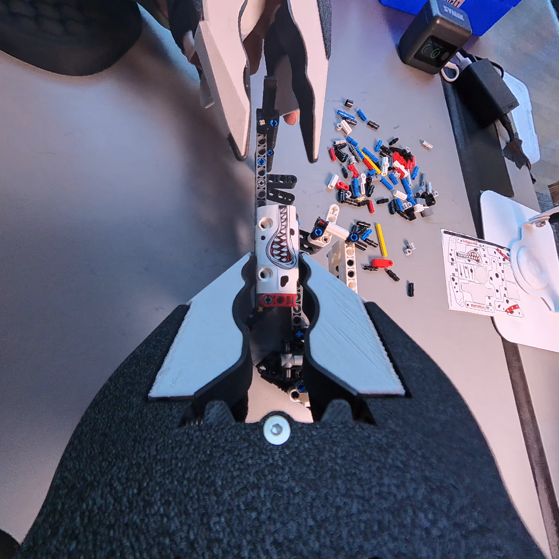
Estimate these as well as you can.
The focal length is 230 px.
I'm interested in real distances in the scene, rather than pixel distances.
**Question:** distance the spot at pixel (409,353) and the spot at pixel (266,409)
**Answer:** 15.4 cm

**Question:** distance the spot at pixel (538,371) and the spot at pixel (225,267)
**Answer:** 42.1 cm

**Question:** distance the spot at pixel (362,31) and the spot at pixel (357,306)
**Answer:** 47.1 cm

**Question:** From the camera, how far is the spot at pixel (266,409)?
**Answer:** 19.3 cm

**Question:** the depth at the spot at pixel (409,353)?
**Answer:** 7.4 cm

**Question:** What's the distance to the spot at pixel (538,371) from the camera position?
**Answer:** 30.8 cm

**Question:** Looking at this photo, what's the depth of the spot at pixel (362,31)?
**Answer:** 35.1 cm

